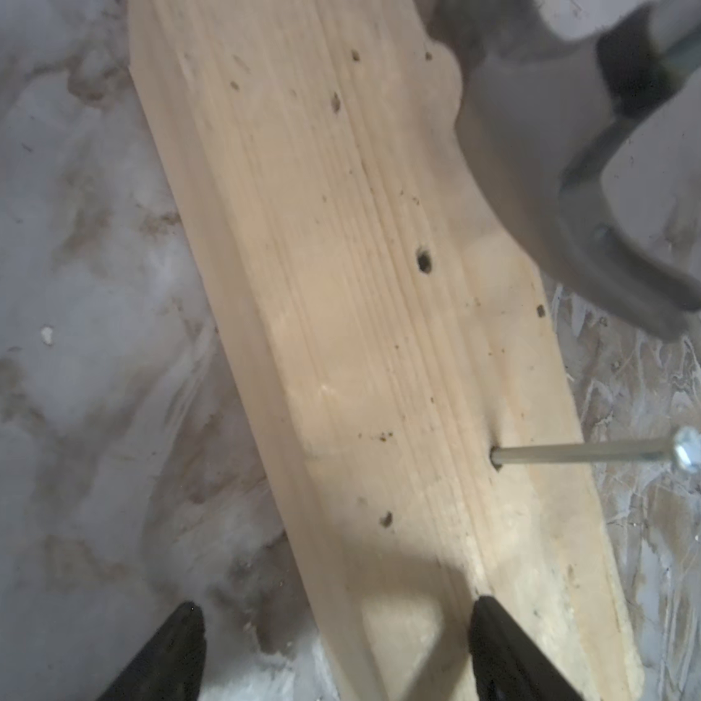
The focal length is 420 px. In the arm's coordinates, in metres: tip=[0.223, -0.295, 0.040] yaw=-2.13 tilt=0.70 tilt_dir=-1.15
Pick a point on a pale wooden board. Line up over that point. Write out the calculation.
Pale wooden board: at (366, 334)
Going straight down, the gripper lands at: (335, 621)
Gap right in the image: about 0.001 m
Gap up in the image: about 0.060 m
Image right, in the arm's axes = (cos(yaw), sin(yaw)) = (cos(-2.13), sin(-2.13)) = (-0.531, -0.848)
Image up, in the arm's axes = (-sin(yaw), cos(yaw)) = (0.848, -0.531)
Move = gap right * image right + gap up * image up = 0.001 * (-0.531, -0.848) + 0.060 * (0.848, -0.531) = (0.050, -0.033) m
Target = tip + move = (0.223, -0.295) + (0.050, -0.033) = (0.273, -0.328) m
Distance to move = sqrt(0.050^2 + (-0.033)^2) = 0.060 m
Lined up before the move (within 0.02 m)? 0.060 >= 0.02, so no
